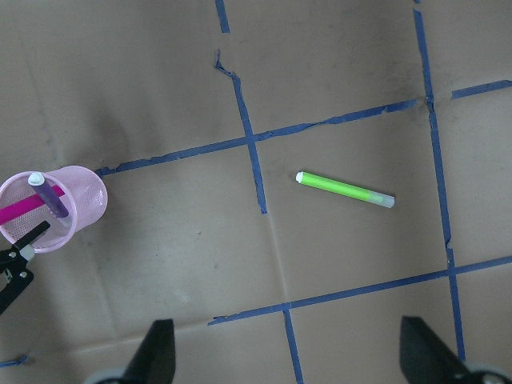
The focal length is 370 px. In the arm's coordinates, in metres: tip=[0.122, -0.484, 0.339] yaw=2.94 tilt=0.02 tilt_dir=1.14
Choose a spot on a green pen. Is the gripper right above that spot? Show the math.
Green pen: pixel (317, 182)
Going straight down, the gripper lands at: (268, 207)
Gap right in the picture ≈ 0.064 m
Gap up in the picture ≈ 0.036 m
Picture right, in the arm's axes = (cos(yaw), sin(yaw)) = (cos(2.94), sin(2.94)) = (-0.980, 0.200)
Picture up, in the arm's axes = (-sin(yaw), cos(yaw)) = (-0.200, -0.980)
Move = gap right * picture right + gap up * picture up = 0.064 * (-0.980, 0.200) + 0.036 * (-0.200, -0.980) = (-0.070, -0.022) m
Target = tip + move = (0.122, -0.484) + (-0.070, -0.022) = (0.052, -0.506) m
Distance to move = sqrt((-0.070)^2 + (-0.022)^2) = 0.073 m
Lined up (within 0.02 m)? 0.073 >= 0.02, so no
